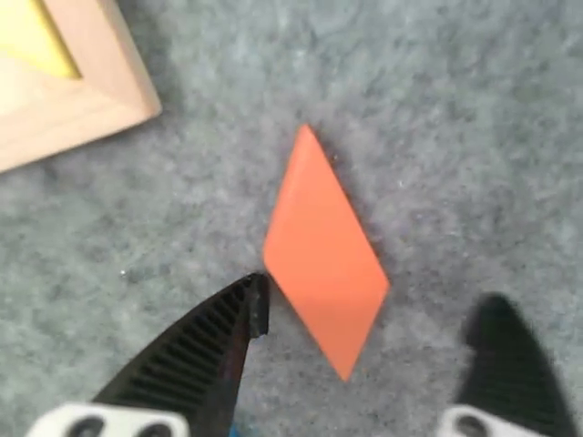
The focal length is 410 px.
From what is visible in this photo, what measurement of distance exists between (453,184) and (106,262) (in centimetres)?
9.4

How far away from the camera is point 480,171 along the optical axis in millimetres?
105

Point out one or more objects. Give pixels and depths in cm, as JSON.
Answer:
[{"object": "bench", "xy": [474, 108], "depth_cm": 9.8}, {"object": "tray", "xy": [82, 101], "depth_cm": 8.3}]

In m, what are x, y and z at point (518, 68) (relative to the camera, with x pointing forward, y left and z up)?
(0.094, -0.050, 0.034)

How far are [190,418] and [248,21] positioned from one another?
80 mm

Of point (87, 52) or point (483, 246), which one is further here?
point (483, 246)

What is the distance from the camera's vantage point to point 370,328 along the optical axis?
125 millimetres

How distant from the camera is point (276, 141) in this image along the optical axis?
9.8 cm

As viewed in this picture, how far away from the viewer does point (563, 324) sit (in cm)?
12.9

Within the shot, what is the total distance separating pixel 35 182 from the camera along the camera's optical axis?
100mm

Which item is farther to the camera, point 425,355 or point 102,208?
point 425,355

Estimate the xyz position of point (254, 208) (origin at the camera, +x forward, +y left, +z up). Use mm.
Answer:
(106, 12, 3)

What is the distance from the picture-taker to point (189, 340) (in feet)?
0.305

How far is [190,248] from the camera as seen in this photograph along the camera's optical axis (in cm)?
11.0

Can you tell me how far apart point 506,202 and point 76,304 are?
12.1cm

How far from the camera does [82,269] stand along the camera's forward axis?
11.1 centimetres

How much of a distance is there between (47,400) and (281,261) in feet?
0.306

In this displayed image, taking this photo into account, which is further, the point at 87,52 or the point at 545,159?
the point at 545,159
